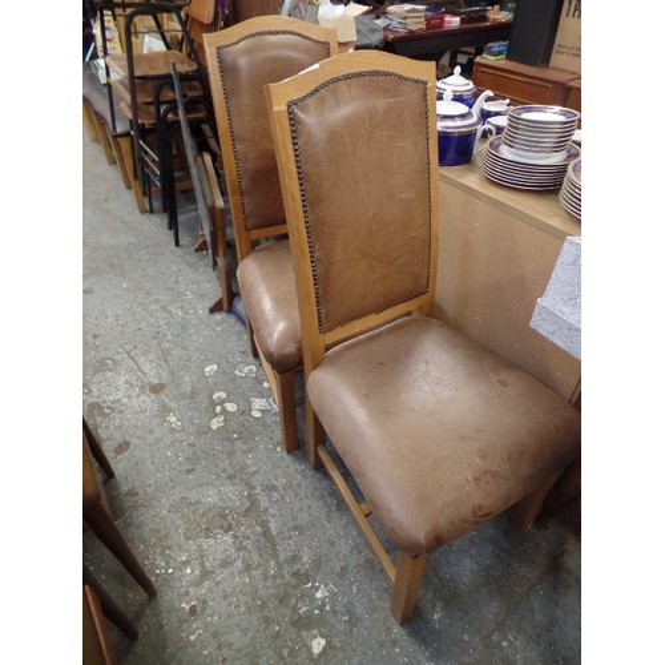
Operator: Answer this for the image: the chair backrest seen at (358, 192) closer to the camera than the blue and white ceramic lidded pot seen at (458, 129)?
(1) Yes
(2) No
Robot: 1
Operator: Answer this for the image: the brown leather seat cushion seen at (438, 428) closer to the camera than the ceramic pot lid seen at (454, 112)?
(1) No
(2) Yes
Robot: 2
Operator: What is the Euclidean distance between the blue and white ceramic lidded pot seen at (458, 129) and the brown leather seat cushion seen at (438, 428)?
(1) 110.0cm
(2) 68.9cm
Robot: 2
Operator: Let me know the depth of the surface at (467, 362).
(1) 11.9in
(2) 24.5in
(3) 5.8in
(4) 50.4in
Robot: 4
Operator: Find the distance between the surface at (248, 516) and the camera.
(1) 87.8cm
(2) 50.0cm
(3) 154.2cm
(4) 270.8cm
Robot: 3
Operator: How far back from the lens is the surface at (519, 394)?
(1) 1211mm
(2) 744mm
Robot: 1
